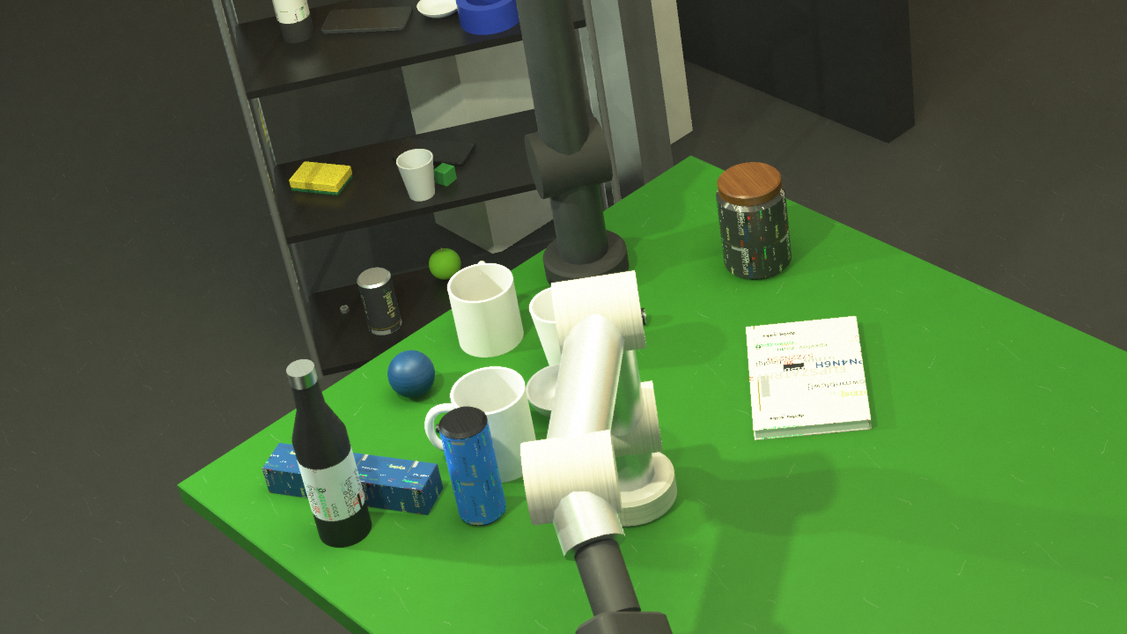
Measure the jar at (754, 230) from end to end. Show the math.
True size ~ 14.4 cm
Opposite edges: (747, 163), (759, 279)
Apparent size = sqrt((759 - 747)**2 + (279 - 163)**2) = 117 px
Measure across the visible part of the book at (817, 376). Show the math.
True size ~ 13.0 cm
Opposite edges: (750, 383), (863, 372)
Apparent size = sqrt((863 - 750)**2 + (383 - 372)**2) = 114 px
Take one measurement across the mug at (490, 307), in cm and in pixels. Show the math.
True size ~ 7.7 cm
Opposite edges: (453, 315), (516, 302)
Apparent size = sqrt((516 - 453)**2 + (315 - 302)**2) = 64 px
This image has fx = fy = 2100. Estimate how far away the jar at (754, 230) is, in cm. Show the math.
Depth = focal length * true size / apparent size = 2100 * 14.4 / 117 = 258.5 cm
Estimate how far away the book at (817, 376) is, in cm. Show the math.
Depth = focal length * true size / apparent size = 2100 * 13.0 / 114 = 239.5 cm
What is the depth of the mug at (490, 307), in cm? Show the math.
Depth = focal length * true size / apparent size = 2100 * 7.7 / 64 = 252.7 cm
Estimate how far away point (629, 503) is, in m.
2.258
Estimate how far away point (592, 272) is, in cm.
260.7
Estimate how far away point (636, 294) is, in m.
2.013
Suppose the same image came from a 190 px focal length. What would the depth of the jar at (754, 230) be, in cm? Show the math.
Depth = focal length * true size / apparent size = 190 * 14.4 / 117 = 23.4 cm
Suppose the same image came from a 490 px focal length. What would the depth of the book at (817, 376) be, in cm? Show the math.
Depth = focal length * true size / apparent size = 490 * 13.0 / 114 = 55.9 cm
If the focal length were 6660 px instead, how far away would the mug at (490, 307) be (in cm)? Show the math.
Depth = focal length * true size / apparent size = 6660 * 7.7 / 64 = 801.3 cm
